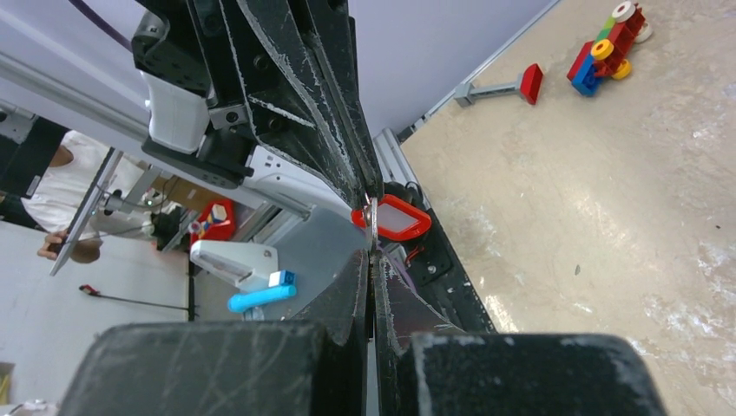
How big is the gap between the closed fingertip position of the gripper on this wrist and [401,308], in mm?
62

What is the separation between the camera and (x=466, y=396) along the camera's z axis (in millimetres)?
30

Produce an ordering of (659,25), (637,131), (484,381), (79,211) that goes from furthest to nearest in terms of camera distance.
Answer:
(79,211) → (659,25) → (637,131) → (484,381)

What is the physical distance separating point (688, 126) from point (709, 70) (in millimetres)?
84

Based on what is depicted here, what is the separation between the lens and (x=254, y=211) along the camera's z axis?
3.872 ft

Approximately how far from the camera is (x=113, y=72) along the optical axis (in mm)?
627

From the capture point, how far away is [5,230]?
2228 mm

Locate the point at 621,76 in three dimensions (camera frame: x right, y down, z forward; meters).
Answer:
(0.367, -0.204, 0.556)

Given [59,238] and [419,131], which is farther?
[59,238]

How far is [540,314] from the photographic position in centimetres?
51.9

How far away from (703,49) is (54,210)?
1764 millimetres

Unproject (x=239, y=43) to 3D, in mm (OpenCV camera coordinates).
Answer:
(-58, -73, 160)

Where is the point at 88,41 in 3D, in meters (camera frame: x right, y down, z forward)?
(-0.453, -0.273, 0.589)

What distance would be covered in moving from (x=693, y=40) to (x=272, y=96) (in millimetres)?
629

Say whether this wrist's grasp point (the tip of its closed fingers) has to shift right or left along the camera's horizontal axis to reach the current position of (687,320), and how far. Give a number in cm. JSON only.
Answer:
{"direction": "right", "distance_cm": 35.1}

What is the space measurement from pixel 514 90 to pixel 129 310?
2.73 metres

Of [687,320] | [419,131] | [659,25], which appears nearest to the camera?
[687,320]

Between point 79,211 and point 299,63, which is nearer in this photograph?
point 299,63

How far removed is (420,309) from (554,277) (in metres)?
0.51

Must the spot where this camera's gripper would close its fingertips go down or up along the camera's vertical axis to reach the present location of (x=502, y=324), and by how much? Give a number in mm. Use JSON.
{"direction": "down", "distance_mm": 138}

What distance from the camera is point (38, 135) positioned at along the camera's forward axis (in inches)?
35.82

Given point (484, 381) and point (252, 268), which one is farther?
point (252, 268)

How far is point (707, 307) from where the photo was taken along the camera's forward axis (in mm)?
409

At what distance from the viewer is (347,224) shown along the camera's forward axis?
0.84 metres

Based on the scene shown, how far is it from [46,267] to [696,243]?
9.868 feet

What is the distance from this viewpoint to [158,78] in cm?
30.1

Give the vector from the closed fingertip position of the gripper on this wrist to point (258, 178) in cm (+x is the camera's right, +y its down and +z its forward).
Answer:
(-16.7, -7.5, 39.5)
